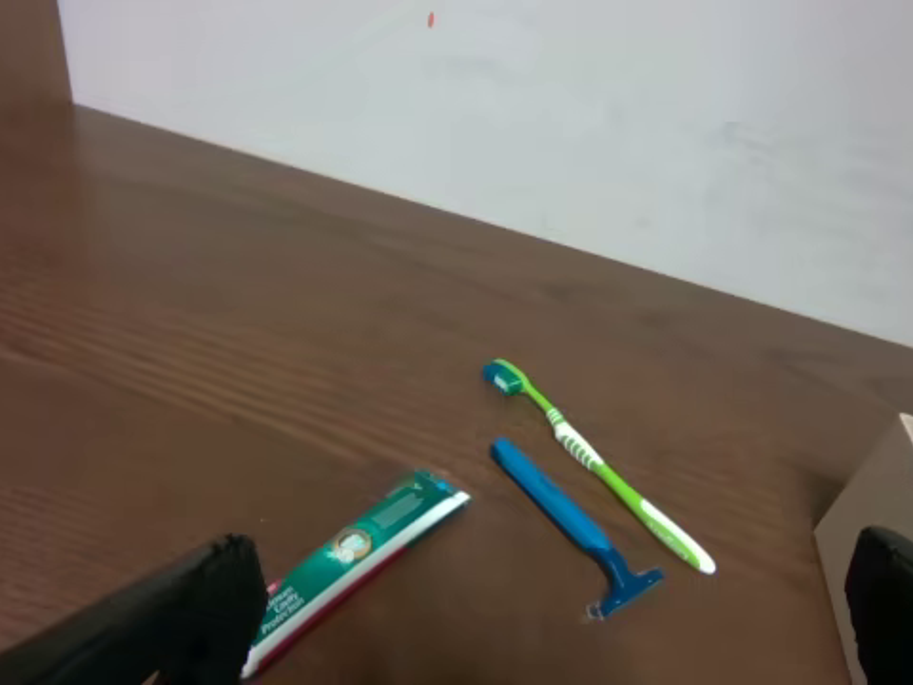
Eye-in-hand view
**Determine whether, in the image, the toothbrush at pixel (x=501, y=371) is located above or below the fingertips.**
above

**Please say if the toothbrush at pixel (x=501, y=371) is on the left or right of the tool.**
left

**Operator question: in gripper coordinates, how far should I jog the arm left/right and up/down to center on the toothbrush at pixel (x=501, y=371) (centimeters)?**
left 2.6 centimeters / down 12.0 centimeters

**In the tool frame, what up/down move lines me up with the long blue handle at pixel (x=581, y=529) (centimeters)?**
down 14.1 centimeters

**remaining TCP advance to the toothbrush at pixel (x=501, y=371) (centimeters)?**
28.1 centimeters

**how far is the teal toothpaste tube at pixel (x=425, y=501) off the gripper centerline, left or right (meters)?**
left 0.056 meters

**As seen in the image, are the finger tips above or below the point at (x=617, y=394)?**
below

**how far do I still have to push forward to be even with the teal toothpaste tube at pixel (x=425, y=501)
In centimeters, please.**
16.2 centimeters

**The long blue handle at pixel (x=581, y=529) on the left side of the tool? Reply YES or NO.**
NO

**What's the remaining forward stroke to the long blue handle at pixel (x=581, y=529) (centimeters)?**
15.9 centimeters

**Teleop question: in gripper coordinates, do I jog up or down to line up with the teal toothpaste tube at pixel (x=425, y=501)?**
down

